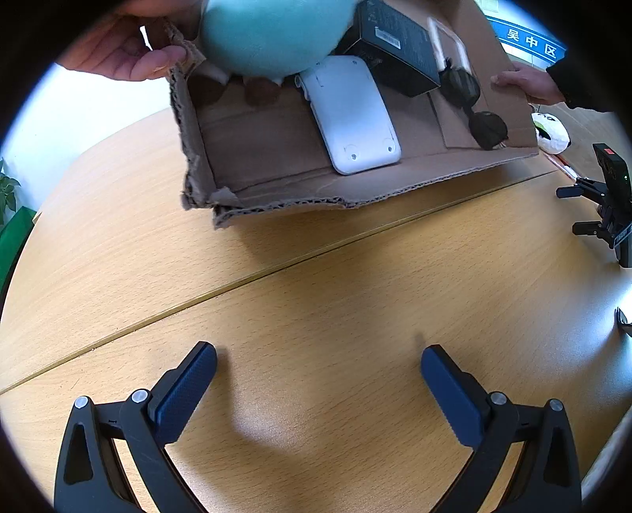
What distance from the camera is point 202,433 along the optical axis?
0.285 feet

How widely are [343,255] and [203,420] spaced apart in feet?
0.392

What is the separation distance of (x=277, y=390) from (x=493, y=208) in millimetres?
236

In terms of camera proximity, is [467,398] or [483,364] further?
[483,364]

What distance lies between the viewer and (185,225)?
0.147 metres

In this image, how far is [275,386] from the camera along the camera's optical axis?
0.335 ft

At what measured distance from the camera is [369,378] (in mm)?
105

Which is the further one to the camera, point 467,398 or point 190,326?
point 190,326

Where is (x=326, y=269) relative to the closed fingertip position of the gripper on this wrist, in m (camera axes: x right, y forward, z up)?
(0.006, 0.008, 0.036)

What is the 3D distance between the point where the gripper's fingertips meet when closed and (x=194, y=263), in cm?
8.4

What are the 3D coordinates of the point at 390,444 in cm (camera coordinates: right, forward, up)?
(3.4, 8.7, -7.9)

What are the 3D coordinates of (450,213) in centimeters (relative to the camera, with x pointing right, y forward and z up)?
(10.9, 17.4, 4.8)

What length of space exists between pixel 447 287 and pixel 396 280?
0.034 meters

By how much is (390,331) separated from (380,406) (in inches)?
1.51

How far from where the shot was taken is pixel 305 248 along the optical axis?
0.467 ft

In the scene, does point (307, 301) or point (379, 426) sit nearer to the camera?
point (379, 426)

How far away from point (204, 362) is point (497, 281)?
183mm

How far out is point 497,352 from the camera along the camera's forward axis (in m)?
0.110

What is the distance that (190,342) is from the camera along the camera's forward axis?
109 millimetres

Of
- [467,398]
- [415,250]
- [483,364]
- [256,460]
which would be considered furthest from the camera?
[415,250]

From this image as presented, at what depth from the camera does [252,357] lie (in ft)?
0.360

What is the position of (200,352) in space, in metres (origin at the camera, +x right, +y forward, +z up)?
(-0.050, 0.092, -0.035)

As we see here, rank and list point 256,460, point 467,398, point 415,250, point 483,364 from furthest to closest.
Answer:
1. point 415,250
2. point 483,364
3. point 256,460
4. point 467,398

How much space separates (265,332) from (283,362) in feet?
0.060

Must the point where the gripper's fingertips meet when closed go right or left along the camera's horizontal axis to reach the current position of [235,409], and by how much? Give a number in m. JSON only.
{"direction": "left", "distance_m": 0.038}

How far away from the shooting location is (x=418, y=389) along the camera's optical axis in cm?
10.2

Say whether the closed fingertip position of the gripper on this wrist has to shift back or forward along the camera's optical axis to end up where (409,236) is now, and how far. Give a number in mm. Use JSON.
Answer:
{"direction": "forward", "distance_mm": 26}
